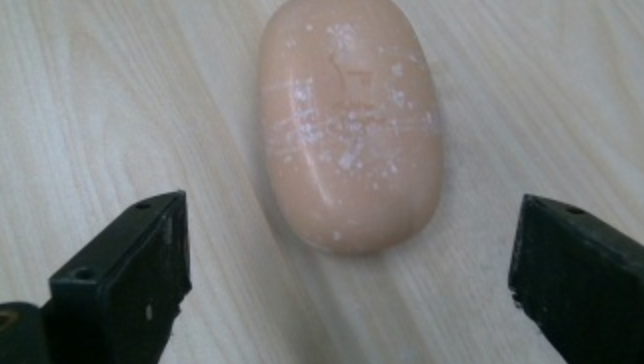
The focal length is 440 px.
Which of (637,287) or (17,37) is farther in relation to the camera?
(17,37)

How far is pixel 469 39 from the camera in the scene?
0.170 meters

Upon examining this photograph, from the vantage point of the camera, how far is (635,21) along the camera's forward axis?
174 mm

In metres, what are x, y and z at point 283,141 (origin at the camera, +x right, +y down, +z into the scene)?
(-0.012, -0.013, 0.134)

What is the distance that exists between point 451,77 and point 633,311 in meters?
0.115

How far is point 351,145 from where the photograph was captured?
0.132 m

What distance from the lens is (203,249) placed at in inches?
5.92

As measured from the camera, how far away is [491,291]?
152mm

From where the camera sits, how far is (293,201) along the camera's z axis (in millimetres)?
134

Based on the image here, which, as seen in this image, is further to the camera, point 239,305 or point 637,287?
point 239,305

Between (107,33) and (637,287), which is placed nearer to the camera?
(637,287)

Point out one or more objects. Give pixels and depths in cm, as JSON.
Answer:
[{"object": "soap", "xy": [351, 115], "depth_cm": 13.4}]

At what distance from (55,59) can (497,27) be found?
171 mm

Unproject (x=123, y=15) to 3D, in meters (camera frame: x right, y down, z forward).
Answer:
(-0.078, -0.065, 0.167)

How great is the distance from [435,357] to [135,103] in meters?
0.140

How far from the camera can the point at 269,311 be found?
0.147 metres

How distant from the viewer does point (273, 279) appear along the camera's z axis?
149mm
